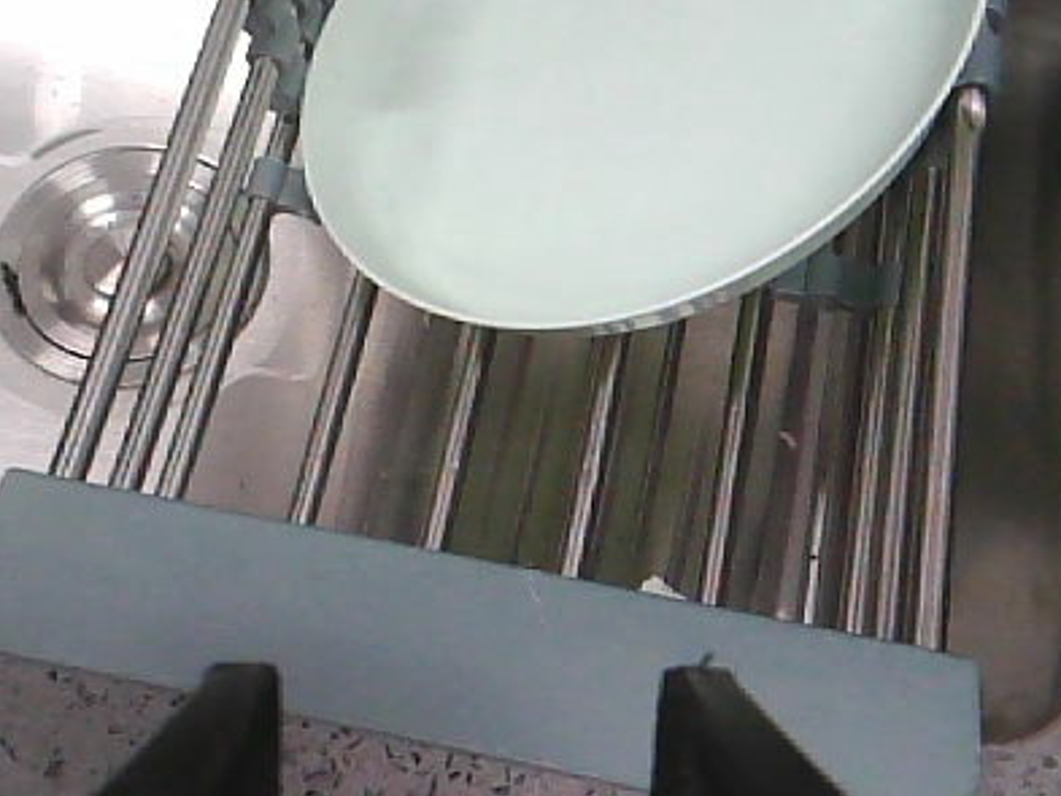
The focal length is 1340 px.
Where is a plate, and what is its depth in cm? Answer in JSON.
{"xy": [638, 66], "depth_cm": 38.3}
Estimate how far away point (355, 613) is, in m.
0.244
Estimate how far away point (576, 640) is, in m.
0.240
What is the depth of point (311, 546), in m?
0.247
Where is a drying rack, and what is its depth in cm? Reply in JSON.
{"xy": [479, 635], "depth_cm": 24.2}
